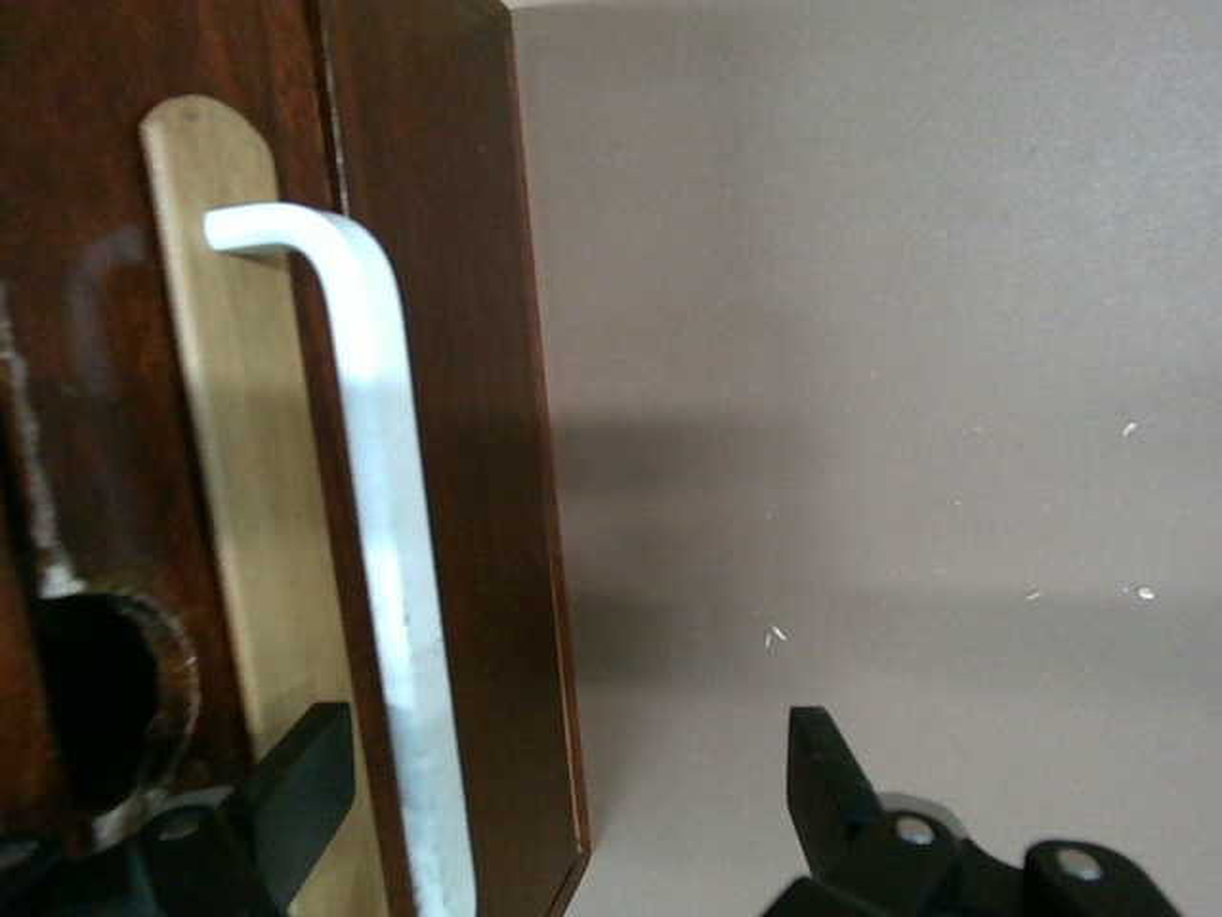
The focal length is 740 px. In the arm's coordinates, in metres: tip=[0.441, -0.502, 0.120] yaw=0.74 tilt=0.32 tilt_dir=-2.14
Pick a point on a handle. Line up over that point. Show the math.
Handle: at (392, 574)
Spot straight below the gripper: (694, 571)
Offset right in the image ≈ -0.023 m
Offset up in the image ≈ 0.047 m
Image right, in the arm's axes = (cos(yaw), sin(yaw)) = (cos(0.74), sin(0.74)) = (0.738, 0.674)
Image up, in the arm's axes = (-sin(yaw), cos(yaw)) = (-0.674, 0.738)
Move = offset right × image right + offset up × image up = -0.023 × (0.738, 0.674) + 0.047 × (-0.674, 0.738) = (-0.049, 0.019) m
Target = tip + move = (0.441, -0.502) + (-0.049, 0.019) = (0.392, -0.483) m
Length of the move = √((-0.049)² + 0.019²) = 0.053 m
Already lined up (within 0.02 m)? 0.053 ≥ 0.02, so no
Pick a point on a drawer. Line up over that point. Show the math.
Drawer: at (239, 497)
Spot straight below the gripper: (694, 571)
Offset right in the image ≈ -0.054 m
Offset up in the image ≈ 0.061 m
Image right, in the arm's axes = (cos(yaw), sin(yaw)) = (cos(0.74), sin(0.74)) = (0.738, 0.674)
Image up, in the arm's axes = (-sin(yaw), cos(yaw)) = (-0.674, 0.738)
Move = offset right × image right + offset up × image up = -0.054 × (0.738, 0.674) + 0.061 × (-0.674, 0.738) = (-0.081, 0.009) m
Target = tip + move = (0.441, -0.502) + (-0.081, 0.009) = (0.360, -0.493) m
Length of the move = √((-0.081)² + 0.009²) = 0.081 m
Already lined up (within 0.02 m)? 0.081 ≥ 0.02, so no
